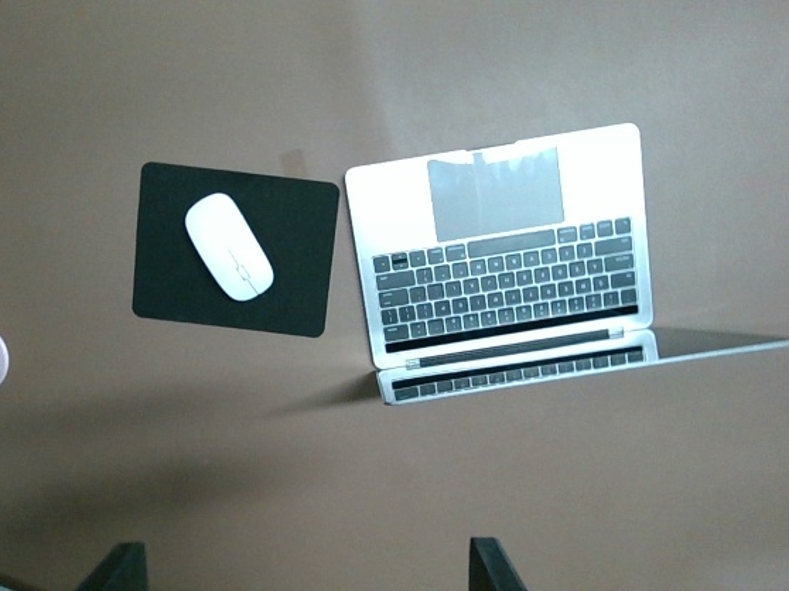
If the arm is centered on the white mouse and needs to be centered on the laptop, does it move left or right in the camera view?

right

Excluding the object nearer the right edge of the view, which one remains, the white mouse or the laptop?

the white mouse

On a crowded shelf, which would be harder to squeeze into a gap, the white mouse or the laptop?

the laptop

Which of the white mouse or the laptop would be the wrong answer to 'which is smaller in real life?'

the laptop

